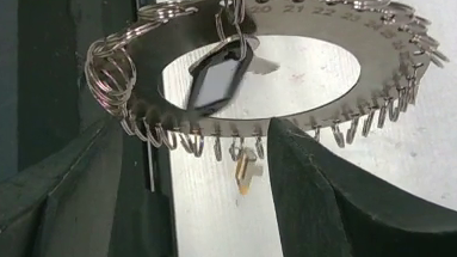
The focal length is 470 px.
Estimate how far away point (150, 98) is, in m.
0.175
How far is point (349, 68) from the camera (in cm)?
41.2
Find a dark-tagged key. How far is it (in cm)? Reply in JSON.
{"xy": [218, 73], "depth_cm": 16.6}
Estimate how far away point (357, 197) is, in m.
0.082
